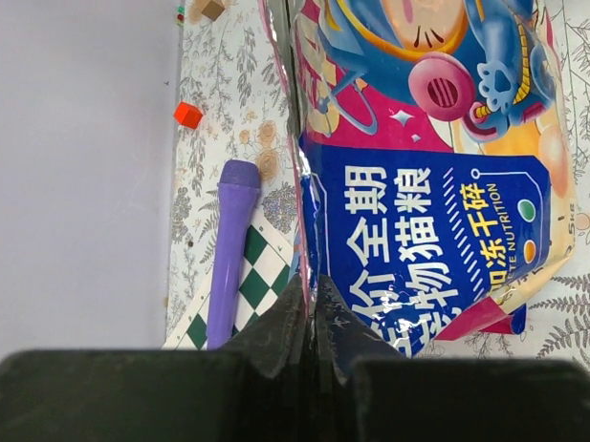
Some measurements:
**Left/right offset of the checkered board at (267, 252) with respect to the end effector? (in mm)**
left 59 mm

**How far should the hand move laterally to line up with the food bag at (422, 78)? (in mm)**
right 48 mm

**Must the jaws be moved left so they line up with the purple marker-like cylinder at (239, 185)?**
yes

